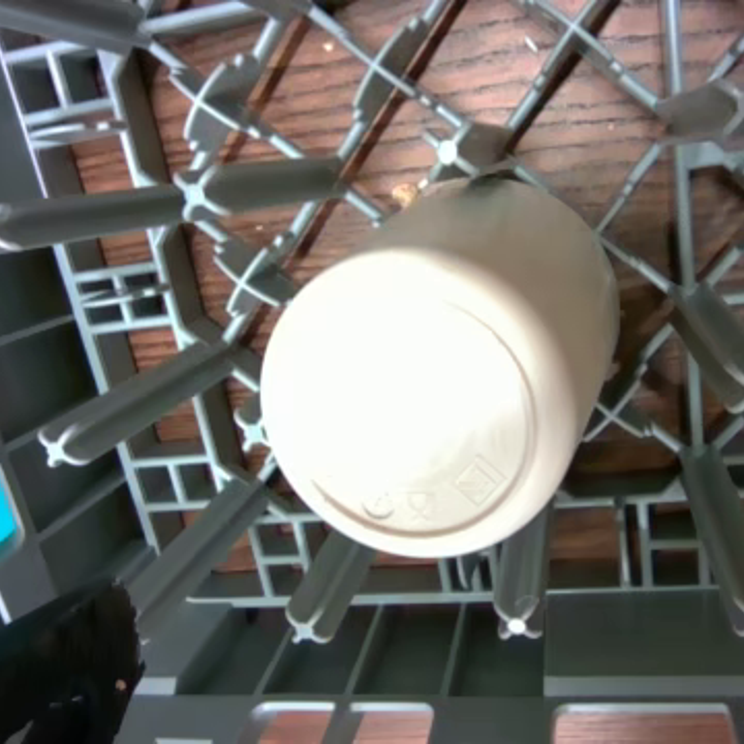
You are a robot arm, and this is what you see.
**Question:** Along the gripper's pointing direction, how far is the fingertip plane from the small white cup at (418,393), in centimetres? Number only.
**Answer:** 2.7

